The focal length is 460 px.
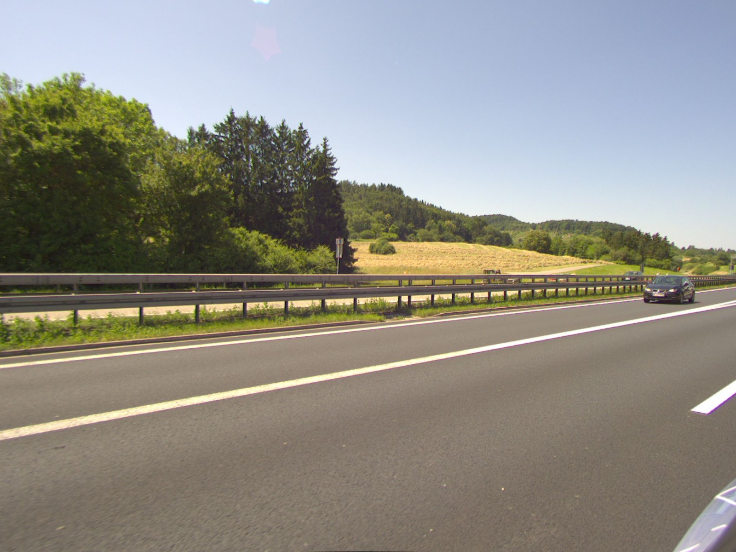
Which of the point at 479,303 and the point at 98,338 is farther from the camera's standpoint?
the point at 479,303

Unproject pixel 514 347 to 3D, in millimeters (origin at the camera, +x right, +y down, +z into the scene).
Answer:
(2908, 1355, 9088)

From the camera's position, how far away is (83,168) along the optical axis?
949 inches

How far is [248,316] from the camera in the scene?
40.9 ft

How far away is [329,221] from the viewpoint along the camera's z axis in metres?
59.4

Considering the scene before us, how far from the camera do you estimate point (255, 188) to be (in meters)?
57.9

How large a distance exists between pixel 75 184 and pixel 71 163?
106 centimetres

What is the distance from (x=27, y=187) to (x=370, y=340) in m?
21.5

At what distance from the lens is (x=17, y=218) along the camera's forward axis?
2241 centimetres

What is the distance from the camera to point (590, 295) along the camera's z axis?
1005 inches

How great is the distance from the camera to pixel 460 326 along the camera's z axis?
12498mm

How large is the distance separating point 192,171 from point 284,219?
28651 mm

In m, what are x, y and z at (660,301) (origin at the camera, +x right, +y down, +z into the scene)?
(14.78, 1.25, 23.27)

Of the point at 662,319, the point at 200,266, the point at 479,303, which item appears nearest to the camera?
the point at 662,319

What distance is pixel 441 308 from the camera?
16.4 meters

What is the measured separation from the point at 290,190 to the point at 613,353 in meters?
53.6

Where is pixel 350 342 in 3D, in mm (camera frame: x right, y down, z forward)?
(-363, 1348, 9656)

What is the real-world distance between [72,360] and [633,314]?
656 inches

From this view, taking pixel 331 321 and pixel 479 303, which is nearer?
pixel 331 321

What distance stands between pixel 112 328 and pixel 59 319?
203cm

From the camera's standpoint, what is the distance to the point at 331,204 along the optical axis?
62362mm

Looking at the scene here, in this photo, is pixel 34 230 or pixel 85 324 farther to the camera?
pixel 34 230

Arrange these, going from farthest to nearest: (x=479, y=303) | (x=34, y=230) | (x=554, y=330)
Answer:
1. (x=34, y=230)
2. (x=479, y=303)
3. (x=554, y=330)
